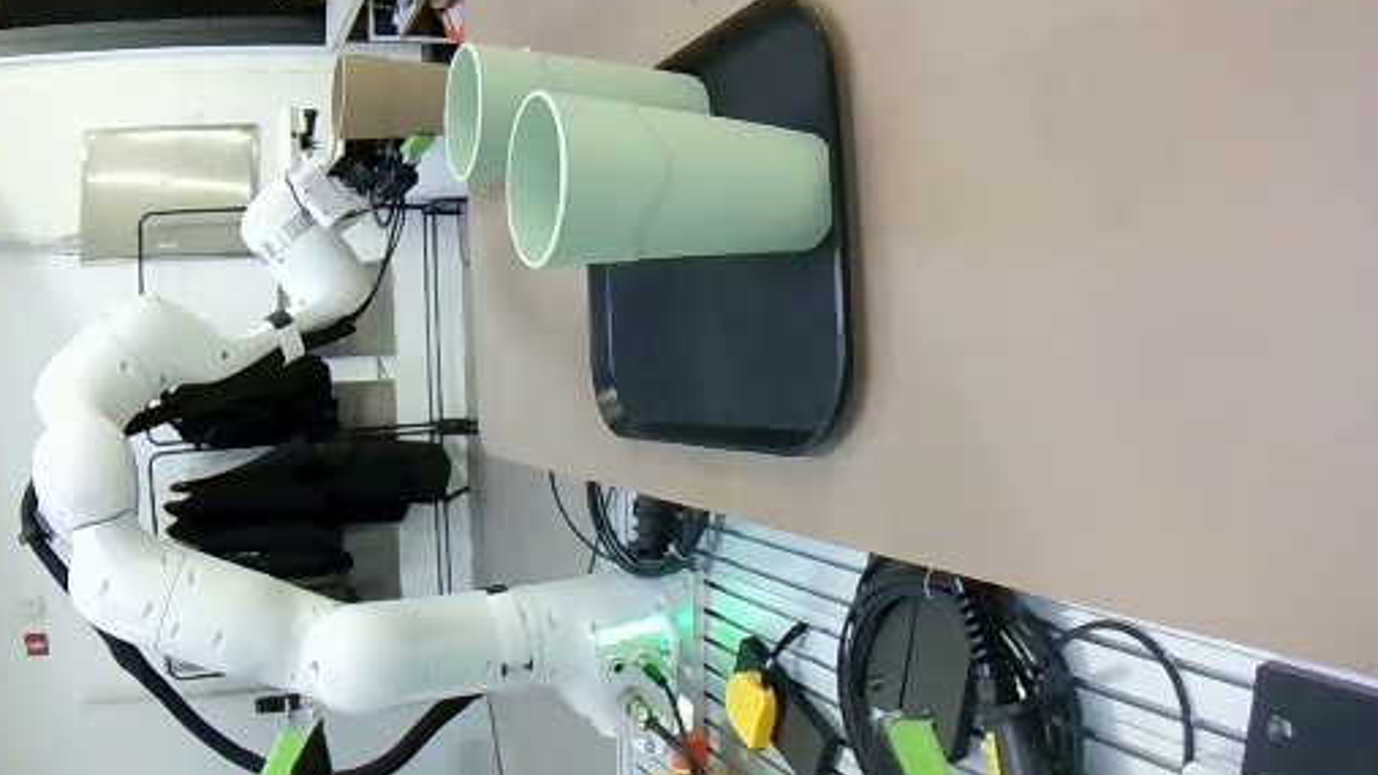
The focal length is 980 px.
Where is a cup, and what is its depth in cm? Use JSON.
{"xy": [612, 183], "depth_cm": 43.9}
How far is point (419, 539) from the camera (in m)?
4.29
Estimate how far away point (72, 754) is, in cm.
383.5
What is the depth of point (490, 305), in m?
1.11
